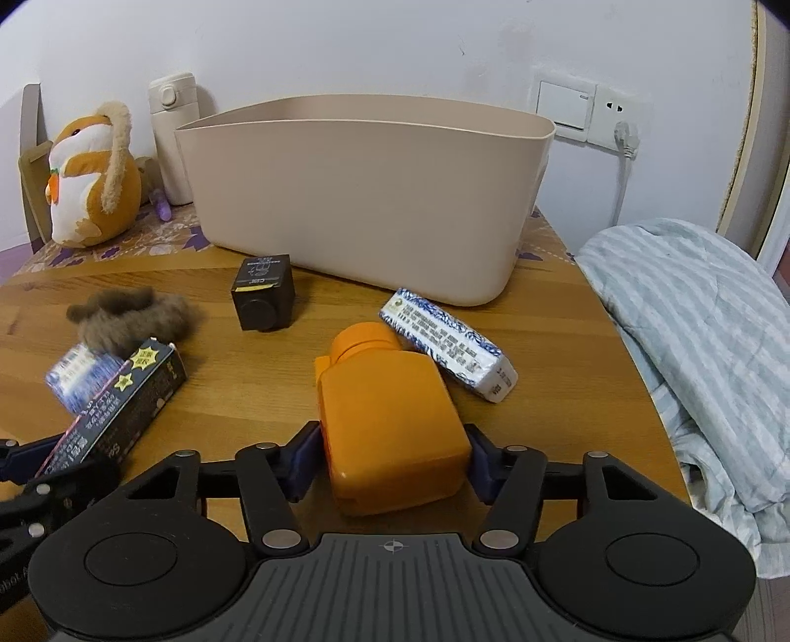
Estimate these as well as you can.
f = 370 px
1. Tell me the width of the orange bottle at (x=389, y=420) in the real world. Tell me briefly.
Around 4.9 cm across.
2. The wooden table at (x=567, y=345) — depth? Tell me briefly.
Its depth is about 22.0 cm.
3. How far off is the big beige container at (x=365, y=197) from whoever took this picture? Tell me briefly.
About 19.9 cm from the camera.
